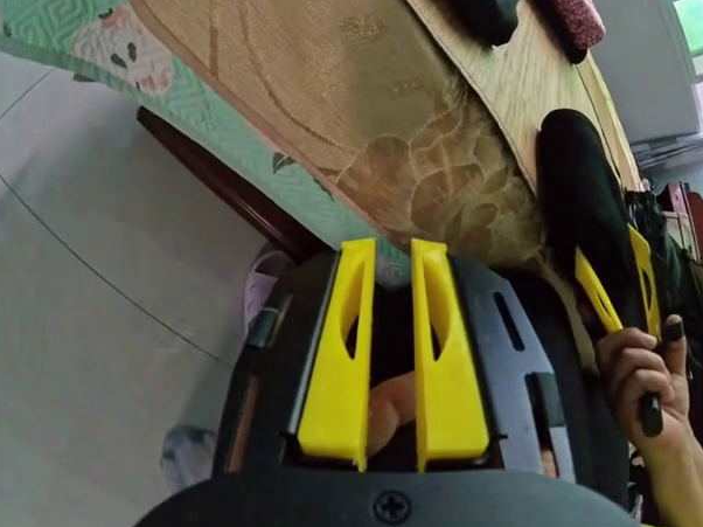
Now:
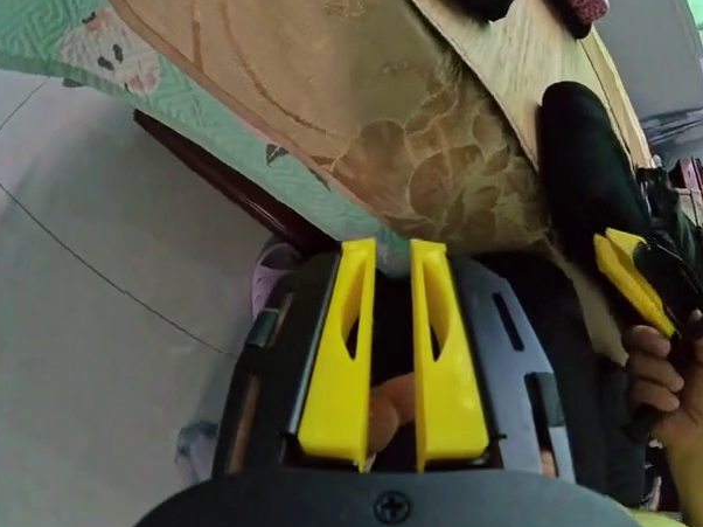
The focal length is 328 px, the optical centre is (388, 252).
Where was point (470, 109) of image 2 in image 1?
[472, 130]
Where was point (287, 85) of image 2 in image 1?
[300, 97]
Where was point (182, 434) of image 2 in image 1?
[168, 437]
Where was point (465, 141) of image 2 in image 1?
[466, 161]
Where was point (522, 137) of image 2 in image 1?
[520, 158]
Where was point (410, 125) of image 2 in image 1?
[415, 142]
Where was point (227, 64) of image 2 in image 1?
[242, 72]
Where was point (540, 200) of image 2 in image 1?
[534, 219]
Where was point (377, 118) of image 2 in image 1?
[384, 134]
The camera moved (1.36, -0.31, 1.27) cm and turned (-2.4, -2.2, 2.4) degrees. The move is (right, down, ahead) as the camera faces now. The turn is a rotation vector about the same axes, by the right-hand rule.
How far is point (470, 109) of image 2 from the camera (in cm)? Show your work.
In image 1: (472, 130)
Lens distortion: too large to triangulate
Estimated depth ≈ 30.7 cm
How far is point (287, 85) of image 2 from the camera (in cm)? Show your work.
In image 1: (300, 97)
Lens distortion: too large to triangulate
Estimated depth ≈ 28.2 cm
